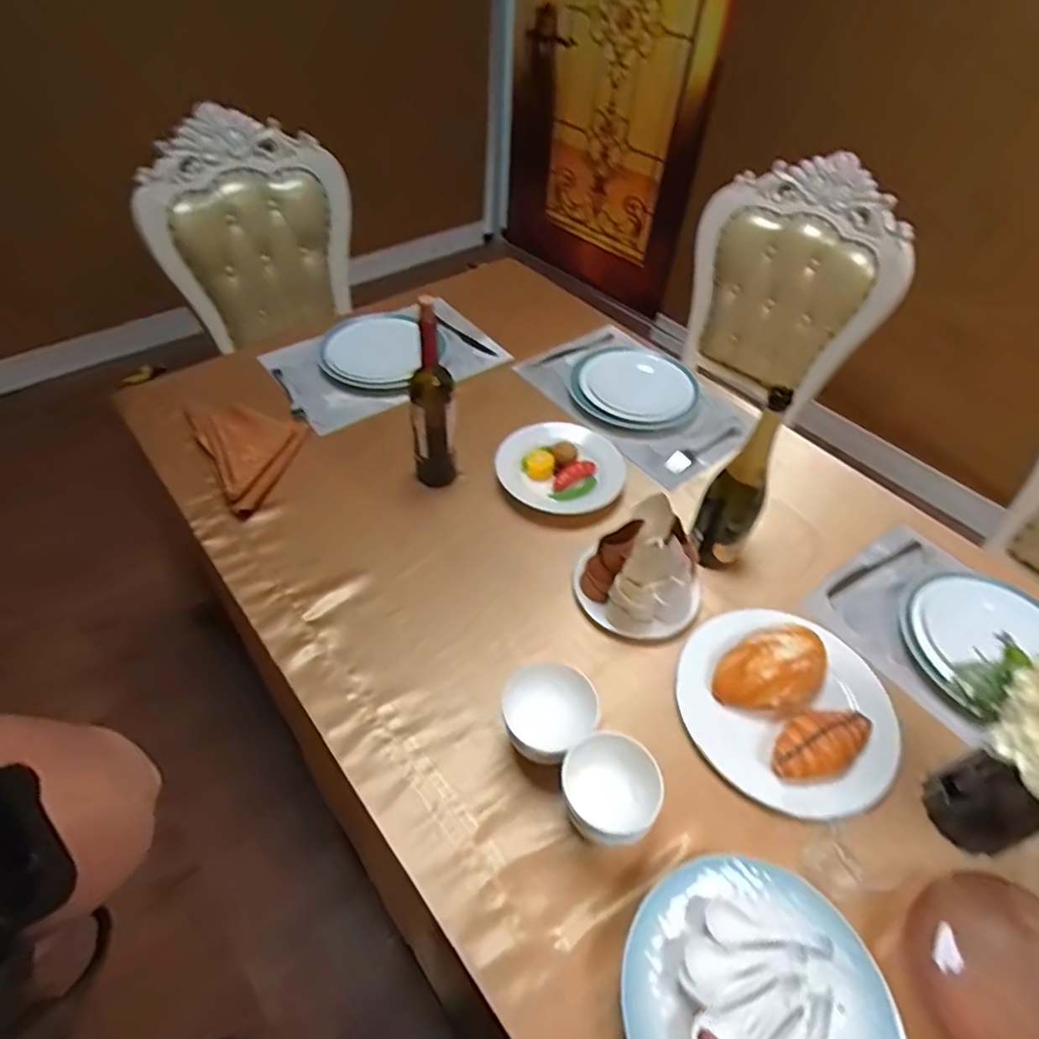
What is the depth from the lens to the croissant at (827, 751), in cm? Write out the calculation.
Edges: (773, 746), (865, 746)
Real size parallel to the image plane ≈ 11.5 cm
Size in the image = 865 - 773 = 92 px
Focal length ≈ 610 px
Distance = focal length * real size / size in the image = 610 * 11.5 / 92 = 76.2 cm
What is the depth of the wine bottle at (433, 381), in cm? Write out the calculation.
Edges: (429, 296), (434, 487)
Real size parallel to the image plane ≈ 31.3 cm
Size in the image = sqrt((434 - 429)^2 + (487 - 296)^2) = 191 px
Distance = focal length * real size / size in the image = 610 * 31.3 / 191 = 100.0 cm
